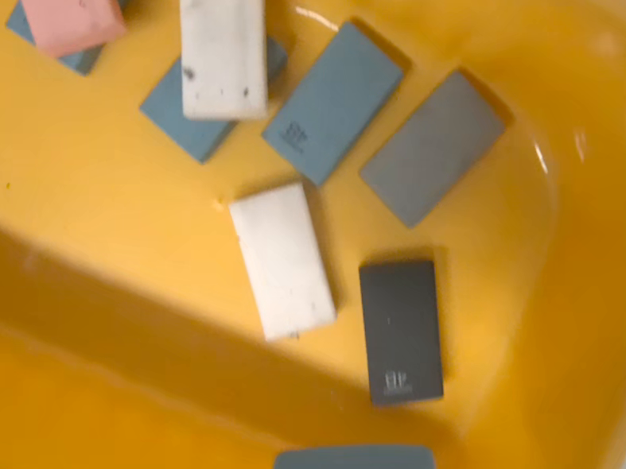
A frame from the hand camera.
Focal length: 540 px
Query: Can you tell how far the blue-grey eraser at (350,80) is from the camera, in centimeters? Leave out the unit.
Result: 17.1
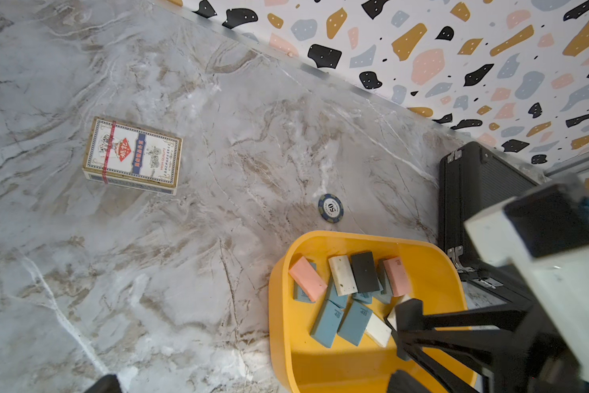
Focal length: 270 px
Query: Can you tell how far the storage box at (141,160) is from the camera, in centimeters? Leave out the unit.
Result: 27.8
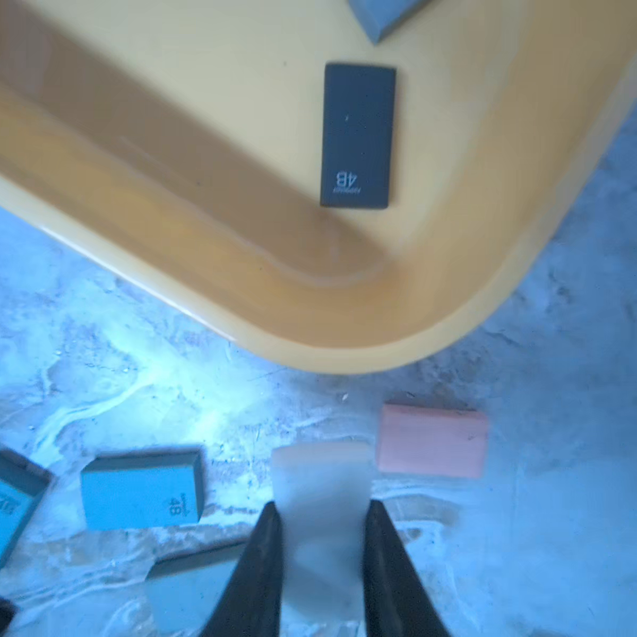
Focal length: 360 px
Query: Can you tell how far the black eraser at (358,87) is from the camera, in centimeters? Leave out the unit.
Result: 12.4
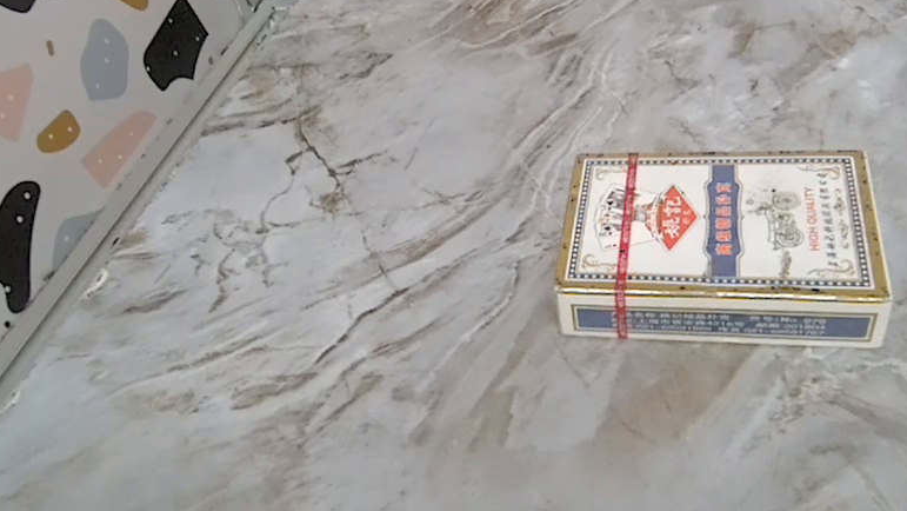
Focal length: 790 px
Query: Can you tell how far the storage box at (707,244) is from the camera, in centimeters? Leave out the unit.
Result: 22.4
